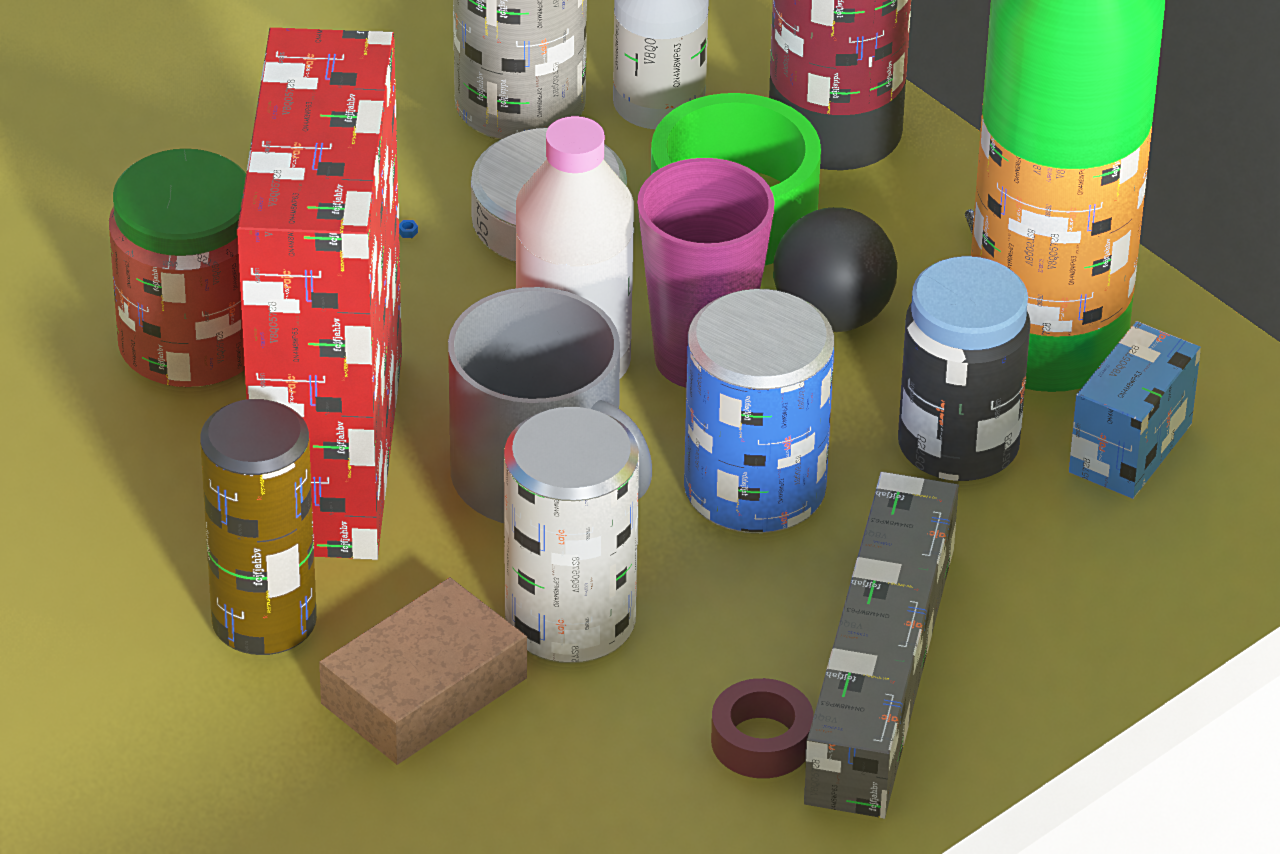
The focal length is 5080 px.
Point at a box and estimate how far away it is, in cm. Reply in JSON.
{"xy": [327, 267], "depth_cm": 246.4}
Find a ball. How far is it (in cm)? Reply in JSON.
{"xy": [837, 266], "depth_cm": 268.5}
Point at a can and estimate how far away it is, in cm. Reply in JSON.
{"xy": [259, 526], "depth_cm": 248.3}
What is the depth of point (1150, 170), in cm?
376.7
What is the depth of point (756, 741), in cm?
248.6
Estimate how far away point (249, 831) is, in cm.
246.3
